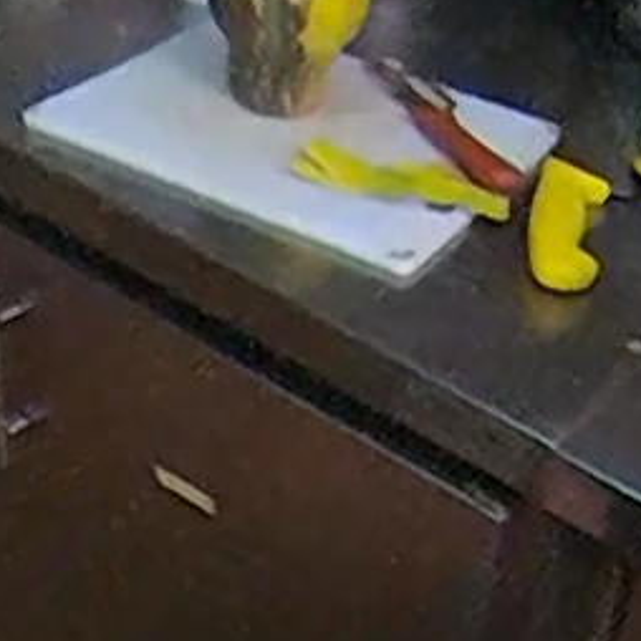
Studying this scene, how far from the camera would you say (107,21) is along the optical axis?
1.040m

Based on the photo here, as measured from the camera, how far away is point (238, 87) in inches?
34.65

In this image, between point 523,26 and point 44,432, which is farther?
point 523,26

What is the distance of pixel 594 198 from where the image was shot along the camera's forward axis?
84.4 cm

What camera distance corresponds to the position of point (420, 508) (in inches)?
29.78

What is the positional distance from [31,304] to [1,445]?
4.32 inches

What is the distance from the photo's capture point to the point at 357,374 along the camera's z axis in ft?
2.407

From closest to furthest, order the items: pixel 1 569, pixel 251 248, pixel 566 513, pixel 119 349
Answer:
pixel 566 513 < pixel 251 248 < pixel 119 349 < pixel 1 569

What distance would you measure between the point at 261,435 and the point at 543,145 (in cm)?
24.6

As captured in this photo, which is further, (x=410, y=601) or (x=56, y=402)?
(x=56, y=402)

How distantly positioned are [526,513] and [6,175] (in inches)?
15.42

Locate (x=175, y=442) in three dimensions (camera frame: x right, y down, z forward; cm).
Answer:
(-8.9, 7.5, 86.4)

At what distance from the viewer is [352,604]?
32.48 inches

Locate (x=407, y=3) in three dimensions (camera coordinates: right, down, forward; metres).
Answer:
(0.066, -0.241, 1.062)

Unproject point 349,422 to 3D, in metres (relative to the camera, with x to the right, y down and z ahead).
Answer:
(0.016, 0.055, 0.751)

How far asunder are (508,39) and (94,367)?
38.8 cm

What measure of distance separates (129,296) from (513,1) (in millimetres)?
387

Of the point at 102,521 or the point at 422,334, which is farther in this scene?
the point at 102,521

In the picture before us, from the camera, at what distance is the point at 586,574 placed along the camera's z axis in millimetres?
684

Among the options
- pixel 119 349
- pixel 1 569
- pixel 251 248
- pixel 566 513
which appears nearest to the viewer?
pixel 566 513

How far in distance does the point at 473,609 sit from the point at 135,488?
251 millimetres

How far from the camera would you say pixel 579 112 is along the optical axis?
3.143 ft

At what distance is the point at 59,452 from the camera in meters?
0.918
